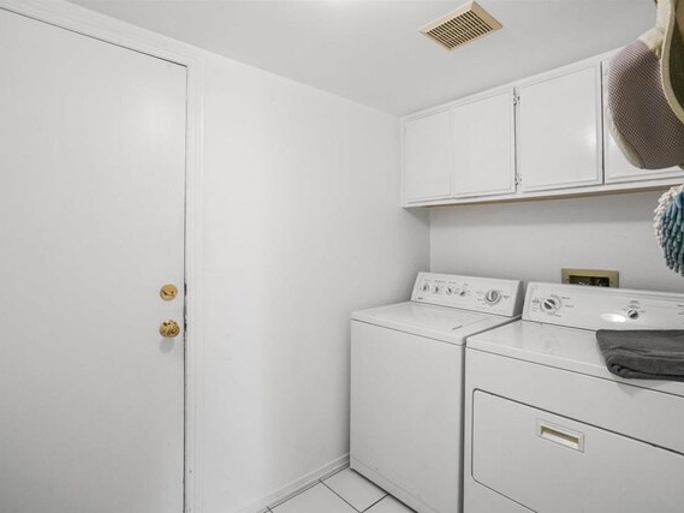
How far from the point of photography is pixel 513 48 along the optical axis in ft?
4.93

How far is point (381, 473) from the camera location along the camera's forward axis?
1.84 m

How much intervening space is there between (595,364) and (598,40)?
131 cm

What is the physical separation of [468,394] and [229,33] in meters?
1.80

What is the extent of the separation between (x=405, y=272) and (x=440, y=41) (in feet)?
4.62

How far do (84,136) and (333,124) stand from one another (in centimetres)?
117

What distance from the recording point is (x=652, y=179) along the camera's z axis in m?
1.36

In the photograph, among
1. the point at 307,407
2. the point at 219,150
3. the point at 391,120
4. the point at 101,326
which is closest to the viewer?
the point at 101,326

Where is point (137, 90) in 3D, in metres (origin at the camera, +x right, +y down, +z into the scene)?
(-0.81, -0.66, 1.45)

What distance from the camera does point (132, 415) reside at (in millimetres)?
1449

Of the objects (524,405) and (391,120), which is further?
(391,120)

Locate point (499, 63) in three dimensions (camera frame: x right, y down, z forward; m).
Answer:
(0.74, -0.91, 1.63)

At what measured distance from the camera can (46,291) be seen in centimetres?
129

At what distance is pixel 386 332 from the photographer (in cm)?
180

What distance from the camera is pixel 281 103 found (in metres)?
1.82

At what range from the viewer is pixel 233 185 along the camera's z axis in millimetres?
1681

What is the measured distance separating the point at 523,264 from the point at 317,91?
1.57 meters

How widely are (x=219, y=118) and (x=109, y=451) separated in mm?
1443

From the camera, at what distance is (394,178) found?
92.6 inches

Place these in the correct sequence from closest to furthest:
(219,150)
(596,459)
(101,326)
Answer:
(596,459) < (101,326) < (219,150)

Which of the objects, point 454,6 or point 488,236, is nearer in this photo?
point 454,6

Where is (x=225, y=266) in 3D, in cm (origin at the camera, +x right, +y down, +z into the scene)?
(-54, 4, 166)

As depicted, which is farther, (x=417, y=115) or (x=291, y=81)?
(x=417, y=115)
